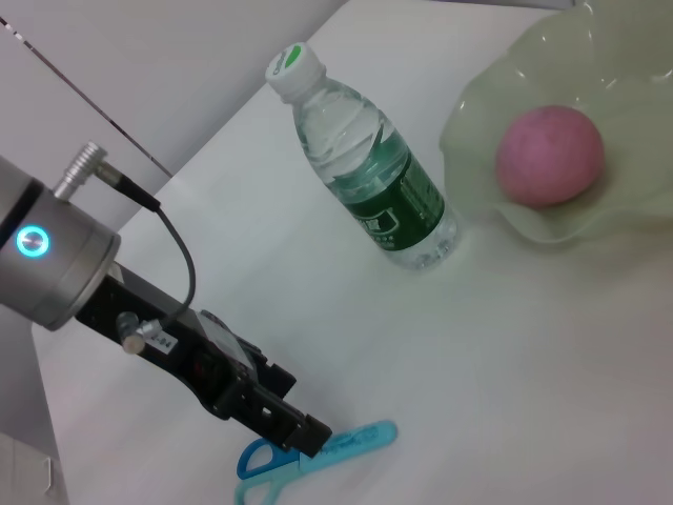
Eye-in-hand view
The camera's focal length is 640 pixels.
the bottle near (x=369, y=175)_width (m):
0.057
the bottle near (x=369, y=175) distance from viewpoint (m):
0.396
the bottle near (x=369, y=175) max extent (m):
0.177
